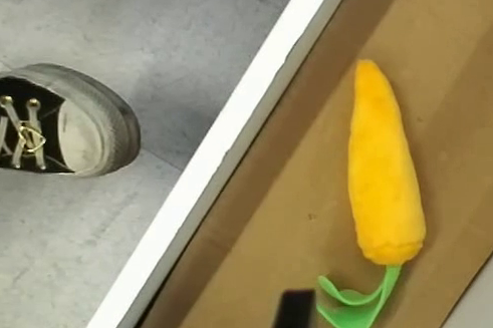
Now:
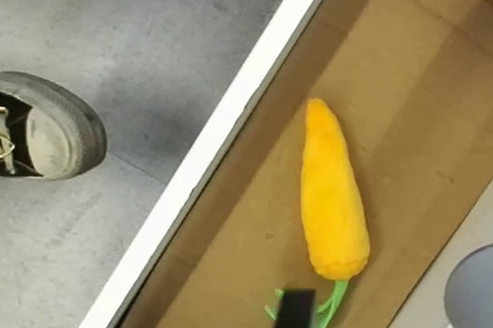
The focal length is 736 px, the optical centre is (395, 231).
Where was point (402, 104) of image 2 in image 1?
[462, 69]
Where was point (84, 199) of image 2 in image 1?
[120, 198]
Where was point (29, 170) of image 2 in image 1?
[60, 165]
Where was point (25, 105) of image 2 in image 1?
[58, 98]
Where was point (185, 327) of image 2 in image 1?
[217, 319]
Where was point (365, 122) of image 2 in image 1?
[421, 89]
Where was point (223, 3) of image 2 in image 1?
out of view
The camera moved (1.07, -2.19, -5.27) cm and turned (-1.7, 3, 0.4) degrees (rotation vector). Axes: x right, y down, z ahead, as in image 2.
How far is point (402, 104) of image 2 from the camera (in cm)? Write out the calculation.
Match in image 1: (462, 69)
Lens distortion: small
Without the rotation = (462, 69) rotated by (1.7, -3, -0.4) degrees = (422, 46)
Disparity in y = 46 - 104 = -58 px
Pixels from centre = 46 - 231 = -185 px
Depth = (focal length * move down - pixels from centre * move ahead) / disparity = (736 * (-2.19) - (-185) * (-5.27)) / (-58) = (-1611.84 - 974.95) / (-58) = -2586.79 / (-58) = 44.6 cm
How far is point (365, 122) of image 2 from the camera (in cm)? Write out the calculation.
Match in image 1: (421, 89)
Lens distortion: small
Without the rotation = (421, 89) rotated by (1.7, -3, -0.4) degrees = (381, 66)
Disparity in y = 66 - 122 = -56 px
Pixels from centre = 66 - 231 = -165 px
Depth = (focal length * move down - pixels from centre * move ahead) / disparity = (736 * (-2.19) - (-165) * (-5.27)) / (-56) = (-1611.84 - 869.55) / (-56) = -2481.39 / (-56) = 44.3 cm
